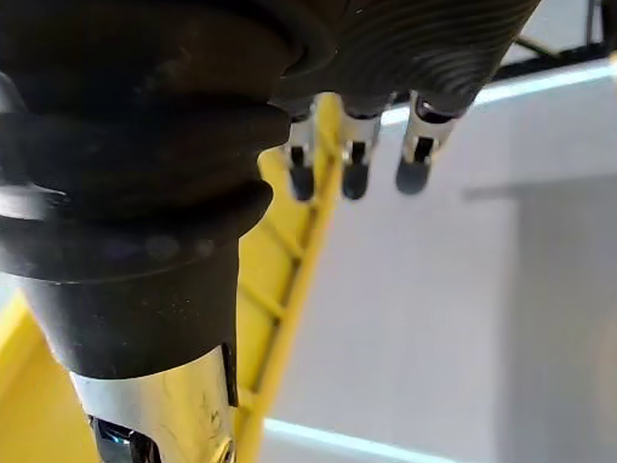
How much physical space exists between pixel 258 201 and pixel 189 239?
18mm

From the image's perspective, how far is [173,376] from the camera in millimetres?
82

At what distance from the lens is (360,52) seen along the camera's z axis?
0.094m

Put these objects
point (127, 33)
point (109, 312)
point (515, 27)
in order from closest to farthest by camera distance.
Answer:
point (127, 33), point (109, 312), point (515, 27)

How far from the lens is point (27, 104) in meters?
0.046

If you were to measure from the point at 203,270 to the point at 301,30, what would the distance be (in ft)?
0.150

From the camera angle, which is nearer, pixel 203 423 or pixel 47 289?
pixel 47 289

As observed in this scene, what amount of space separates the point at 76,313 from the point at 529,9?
4.58 inches

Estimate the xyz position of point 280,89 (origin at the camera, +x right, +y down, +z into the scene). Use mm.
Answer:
(-7, -38, 98)

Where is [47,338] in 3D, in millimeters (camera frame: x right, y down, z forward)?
(-49, 20, 68)

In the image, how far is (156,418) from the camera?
0.086m

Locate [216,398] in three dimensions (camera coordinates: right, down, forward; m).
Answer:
(-0.024, 0.043, 0.092)

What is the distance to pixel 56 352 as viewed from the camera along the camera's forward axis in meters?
0.068

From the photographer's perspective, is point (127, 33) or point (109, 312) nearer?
point (127, 33)

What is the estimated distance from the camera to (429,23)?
88mm

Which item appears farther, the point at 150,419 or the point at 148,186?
the point at 150,419

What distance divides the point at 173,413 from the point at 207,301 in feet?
0.115

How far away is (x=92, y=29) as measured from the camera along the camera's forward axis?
0.146 ft

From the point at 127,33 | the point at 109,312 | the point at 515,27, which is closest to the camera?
the point at 127,33

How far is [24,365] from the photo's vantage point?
11.8 centimetres

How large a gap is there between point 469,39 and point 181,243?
0.086 m

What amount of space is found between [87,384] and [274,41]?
0.251ft

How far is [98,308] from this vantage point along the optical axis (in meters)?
0.065
